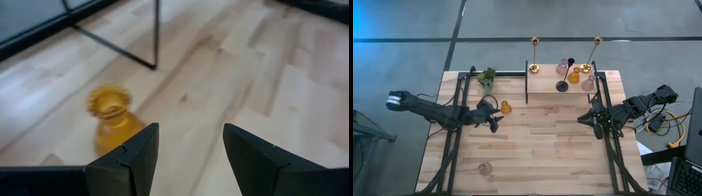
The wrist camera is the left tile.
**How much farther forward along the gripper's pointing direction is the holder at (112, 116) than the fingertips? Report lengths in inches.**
1.8 inches ahead.

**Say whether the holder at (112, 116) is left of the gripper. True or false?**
true

